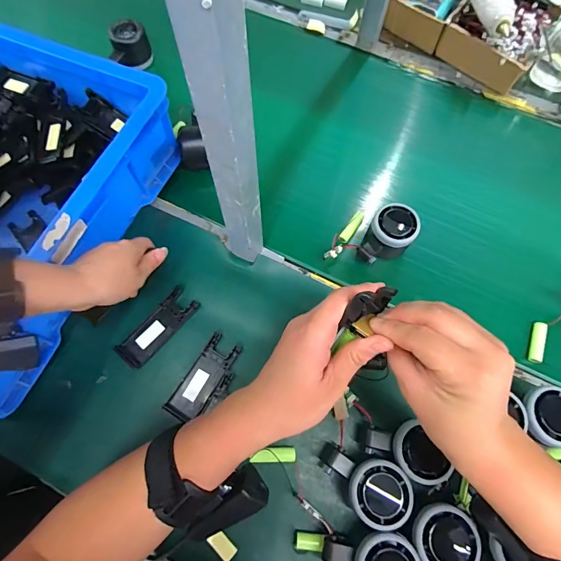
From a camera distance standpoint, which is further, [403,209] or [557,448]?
[403,209]

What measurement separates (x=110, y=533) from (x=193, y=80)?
31.7 cm

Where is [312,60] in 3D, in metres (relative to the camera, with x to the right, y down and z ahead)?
(0.053, -0.356, 0.593)

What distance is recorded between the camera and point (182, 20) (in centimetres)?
19.1

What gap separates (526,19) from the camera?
0.557 m

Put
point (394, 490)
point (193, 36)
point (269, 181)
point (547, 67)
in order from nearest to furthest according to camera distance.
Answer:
point (193, 36), point (394, 490), point (269, 181), point (547, 67)

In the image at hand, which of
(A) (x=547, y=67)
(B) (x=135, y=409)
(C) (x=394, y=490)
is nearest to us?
(C) (x=394, y=490)

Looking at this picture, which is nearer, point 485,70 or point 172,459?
point 172,459

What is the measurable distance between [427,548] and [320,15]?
78.2 cm

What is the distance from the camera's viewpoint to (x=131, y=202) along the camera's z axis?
1.550ft

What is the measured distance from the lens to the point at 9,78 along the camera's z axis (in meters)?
0.512

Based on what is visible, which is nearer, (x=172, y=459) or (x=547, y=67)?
(x=172, y=459)

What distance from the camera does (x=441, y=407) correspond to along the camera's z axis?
230 mm

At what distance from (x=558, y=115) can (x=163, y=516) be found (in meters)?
0.765

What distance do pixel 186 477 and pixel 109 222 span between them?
1.005ft

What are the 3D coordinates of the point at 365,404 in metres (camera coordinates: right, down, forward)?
(0.096, 0.138, 0.409)

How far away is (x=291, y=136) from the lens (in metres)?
0.563

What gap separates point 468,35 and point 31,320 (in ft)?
2.385

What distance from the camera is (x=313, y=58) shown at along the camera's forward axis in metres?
0.596

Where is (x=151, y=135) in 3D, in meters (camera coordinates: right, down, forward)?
(-0.157, -0.176, 0.444)

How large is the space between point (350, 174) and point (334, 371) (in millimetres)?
418

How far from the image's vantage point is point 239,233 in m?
0.398

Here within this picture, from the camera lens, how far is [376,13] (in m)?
0.565
